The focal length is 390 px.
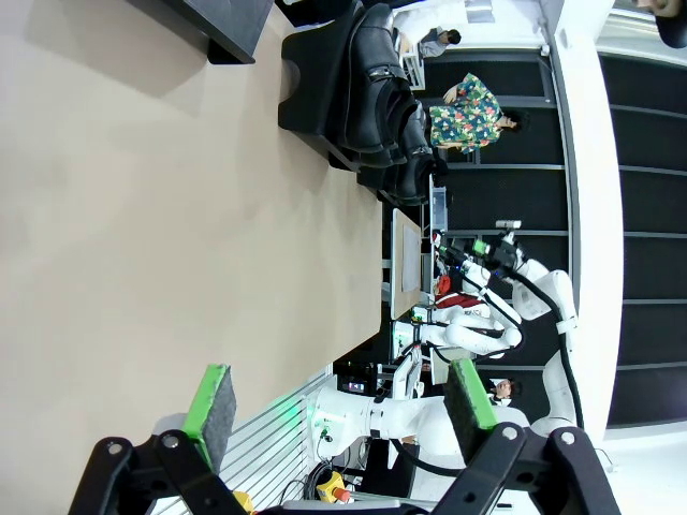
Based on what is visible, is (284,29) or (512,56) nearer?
(284,29)

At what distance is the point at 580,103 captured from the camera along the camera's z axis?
3816mm

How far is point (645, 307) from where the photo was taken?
368.2cm

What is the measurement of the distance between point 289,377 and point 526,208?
183.26 inches

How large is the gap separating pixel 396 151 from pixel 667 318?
16.260 feet

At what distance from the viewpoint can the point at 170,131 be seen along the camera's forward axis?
12.79 inches

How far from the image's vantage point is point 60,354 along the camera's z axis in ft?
0.708

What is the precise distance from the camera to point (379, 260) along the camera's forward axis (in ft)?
3.858

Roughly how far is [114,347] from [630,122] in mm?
5242

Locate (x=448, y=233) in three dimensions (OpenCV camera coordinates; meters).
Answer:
(1.350, -0.385, 4.862)

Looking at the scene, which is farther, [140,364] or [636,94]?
[636,94]

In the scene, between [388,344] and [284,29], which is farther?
[388,344]

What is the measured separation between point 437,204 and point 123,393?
4.761 m

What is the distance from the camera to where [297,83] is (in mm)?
566

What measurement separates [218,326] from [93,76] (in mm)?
282

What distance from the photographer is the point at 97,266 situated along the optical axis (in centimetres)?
25.3

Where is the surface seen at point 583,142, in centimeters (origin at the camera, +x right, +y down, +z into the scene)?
(284.8, -143.6, 384.4)

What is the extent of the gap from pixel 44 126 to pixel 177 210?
0.160 m

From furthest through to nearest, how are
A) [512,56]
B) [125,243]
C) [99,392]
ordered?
[512,56]
[125,243]
[99,392]

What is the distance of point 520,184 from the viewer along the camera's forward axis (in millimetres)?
4494

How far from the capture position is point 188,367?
0.356 meters

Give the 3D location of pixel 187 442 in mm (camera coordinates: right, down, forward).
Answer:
(-44, 51, 97)

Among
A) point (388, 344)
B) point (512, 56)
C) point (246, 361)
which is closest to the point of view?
point (246, 361)
